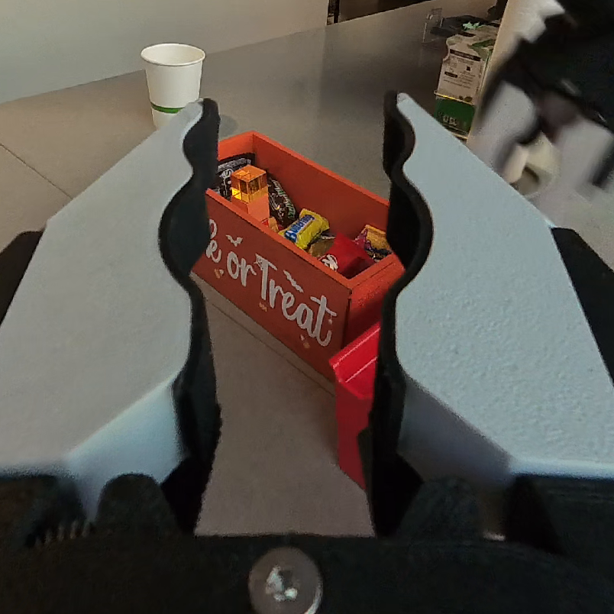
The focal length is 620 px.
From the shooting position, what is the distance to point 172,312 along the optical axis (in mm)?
82

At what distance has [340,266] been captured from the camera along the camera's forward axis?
1.810 feet

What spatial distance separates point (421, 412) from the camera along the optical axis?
7.5 cm

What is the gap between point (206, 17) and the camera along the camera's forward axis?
108.04 inches

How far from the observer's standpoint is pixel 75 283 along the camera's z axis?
8.6cm

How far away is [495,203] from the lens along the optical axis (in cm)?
9.9

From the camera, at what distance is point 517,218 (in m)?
0.095

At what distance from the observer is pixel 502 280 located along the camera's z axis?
85mm
